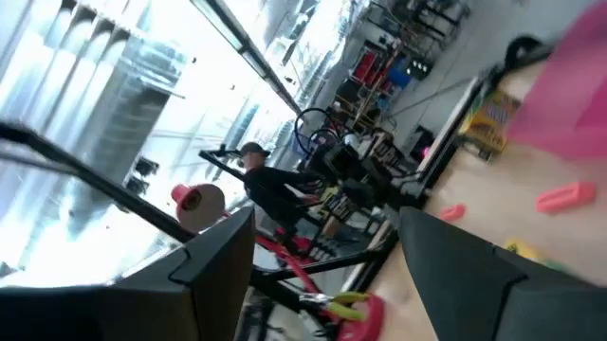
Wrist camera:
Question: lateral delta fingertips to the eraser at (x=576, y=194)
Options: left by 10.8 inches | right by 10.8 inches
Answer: right by 10.8 inches

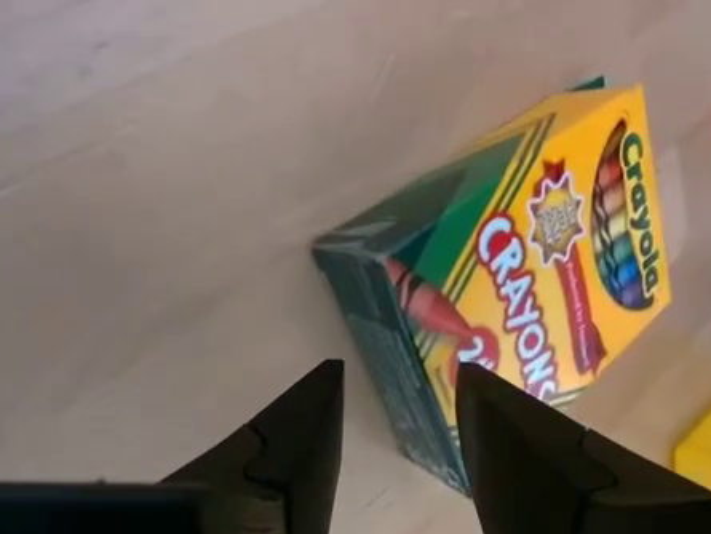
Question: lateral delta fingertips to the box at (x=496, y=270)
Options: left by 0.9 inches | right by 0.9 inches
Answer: right by 0.9 inches

